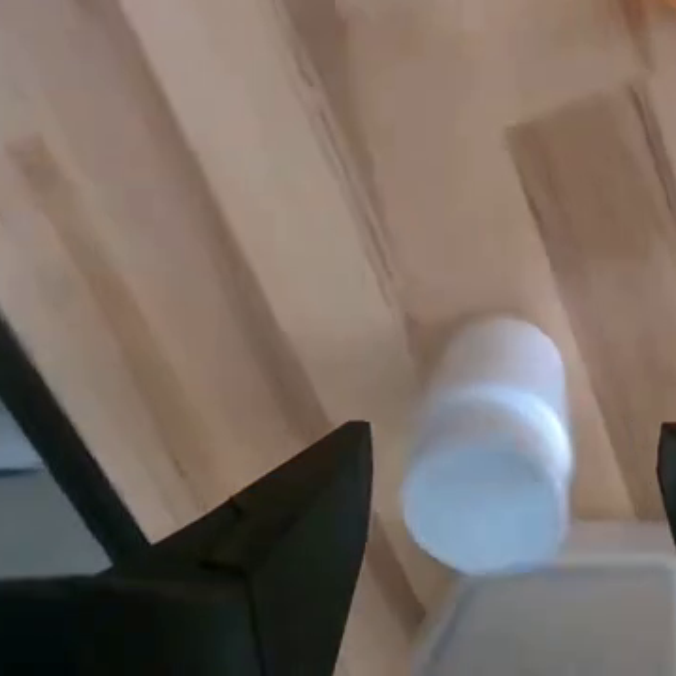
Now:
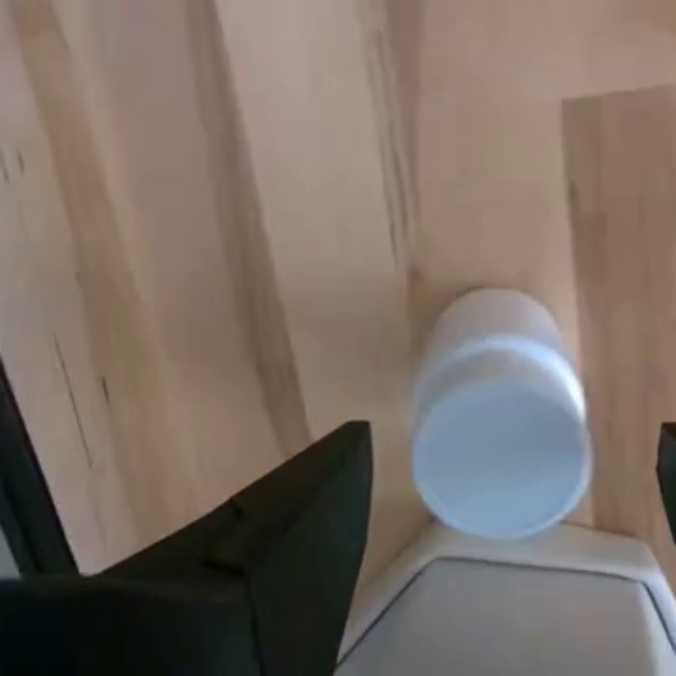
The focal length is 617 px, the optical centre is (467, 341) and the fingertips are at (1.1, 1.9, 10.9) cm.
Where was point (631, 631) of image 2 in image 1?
[663, 623]
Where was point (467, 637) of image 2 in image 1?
[507, 649]
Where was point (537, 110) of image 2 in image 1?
[485, 144]
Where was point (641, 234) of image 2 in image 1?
[613, 236]
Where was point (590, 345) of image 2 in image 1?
[588, 351]
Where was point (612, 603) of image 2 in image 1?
[646, 595]
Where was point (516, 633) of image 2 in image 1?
[552, 638]
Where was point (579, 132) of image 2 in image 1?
[529, 153]
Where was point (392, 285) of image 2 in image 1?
[392, 334]
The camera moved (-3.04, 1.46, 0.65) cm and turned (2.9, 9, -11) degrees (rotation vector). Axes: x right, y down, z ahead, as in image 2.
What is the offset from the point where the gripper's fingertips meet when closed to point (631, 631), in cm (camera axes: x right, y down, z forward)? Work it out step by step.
In image 1: (663, 623)
Lens distortion: small
Corrected for the turn = (663, 623) rotated by (-2.9, -9, 11) degrees = (506, 676)
Shift in x = 506 - 631 = -125 px
Pixels from centre = 506 - 467 = 39 px
Depth = (focal length · move right - pixels from centre · move ahead) / shift = (617 · (-3.04) - 39 · 0.65) / (-125) = (-1875.68 - 25.35) / (-125) = -1901.03 / (-125) = 15.2 cm
Right of the camera = (x - centre x) · depth / focal length = (631 - 467) · 15.2 / 617 = 4.0 cm
Down from the camera = (y - centre y) · depth / focal length = (631 - 341) · 15.2 / 617 = 7.1 cm
From the fingertips = (right, down, depth) - fingertips = (4.0, 7.1, 15.2) - (1.1, 1.9, 10.9) = (2.9, 5.2, 4.3) cm
Between the fingers? no
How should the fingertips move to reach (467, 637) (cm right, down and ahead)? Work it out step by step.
In image 1: (507, 649)
Lens distortion: small
Corrected for the turn = (507, 649) rotated by (-2.9, -9, 11) degrees = (345, 685)
Shift in x = 345 - 467 = -122 px
Pixels from centre = 345 - 467 = -122 px
Depth = (focal length · move right - pixels from centre · move ahead) / shift = (617 · (-3.04) - (-122) · 0.65) / (-122) = (-1875.68 - (-79.3)) / (-122) = -1796.38 / (-122) = 14.7 cm
Right of the camera = (x - centre x) · depth / focal length = (467 - 467) · 14.7 / 617 = 0.0 cm
Down from the camera = (y - centre y) · depth / focal length = (637 - 341) · 14.7 / 617 = 7.1 cm
From the fingertips = (right, down, depth) - fingertips = (0.0, 7.1, 14.7) - (1.1, 1.9, 10.9) = (-1.1, 5.2, 3.8) cm
Between the fingers? no
